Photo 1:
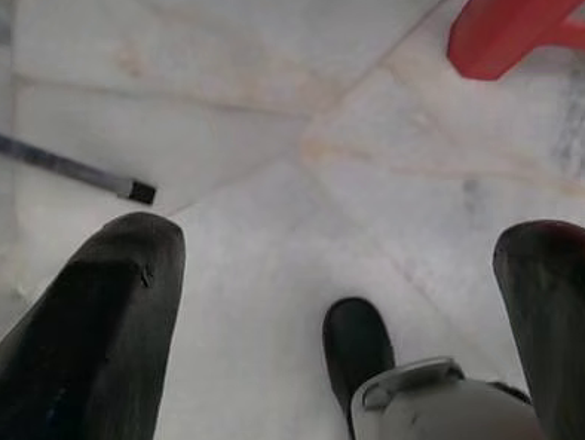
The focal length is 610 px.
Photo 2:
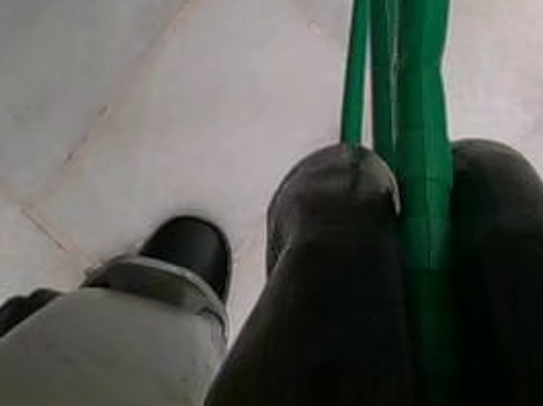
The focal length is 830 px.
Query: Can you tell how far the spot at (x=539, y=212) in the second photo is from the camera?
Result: Estimated at 74 mm.
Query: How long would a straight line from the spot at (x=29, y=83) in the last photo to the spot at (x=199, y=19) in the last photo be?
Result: They're about 138 mm apart.
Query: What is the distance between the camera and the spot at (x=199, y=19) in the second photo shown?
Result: 636 mm from the camera.
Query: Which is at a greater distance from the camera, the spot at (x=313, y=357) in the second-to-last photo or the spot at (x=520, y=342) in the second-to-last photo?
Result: The farther one is the spot at (x=313, y=357) in the second-to-last photo.
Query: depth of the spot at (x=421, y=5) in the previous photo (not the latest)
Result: The camera is 679 mm from the spot at (x=421, y=5) in the previous photo (not the latest).
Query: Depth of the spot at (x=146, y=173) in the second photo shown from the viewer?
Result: Around 638 mm.
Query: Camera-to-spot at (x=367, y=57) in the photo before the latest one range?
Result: The depth is 676 mm.
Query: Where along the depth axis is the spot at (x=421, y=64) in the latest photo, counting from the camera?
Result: Roughly 84 mm from the viewpoint.
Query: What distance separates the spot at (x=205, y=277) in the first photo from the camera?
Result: Around 662 mm.
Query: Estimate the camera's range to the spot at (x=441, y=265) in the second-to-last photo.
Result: Around 656 mm.
